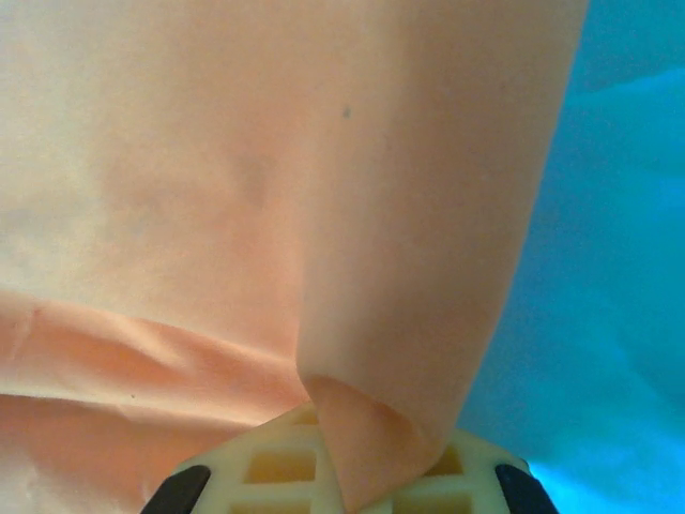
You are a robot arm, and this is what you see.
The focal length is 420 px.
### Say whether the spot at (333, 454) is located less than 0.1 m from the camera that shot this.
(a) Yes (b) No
a

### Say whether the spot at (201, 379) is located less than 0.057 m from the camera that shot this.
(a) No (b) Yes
a

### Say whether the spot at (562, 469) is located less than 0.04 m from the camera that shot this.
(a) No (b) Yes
a

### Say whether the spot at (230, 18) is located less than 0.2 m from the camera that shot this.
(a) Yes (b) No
a

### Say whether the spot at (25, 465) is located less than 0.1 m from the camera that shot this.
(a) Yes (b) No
b

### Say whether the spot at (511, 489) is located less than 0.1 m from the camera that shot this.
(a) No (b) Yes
b

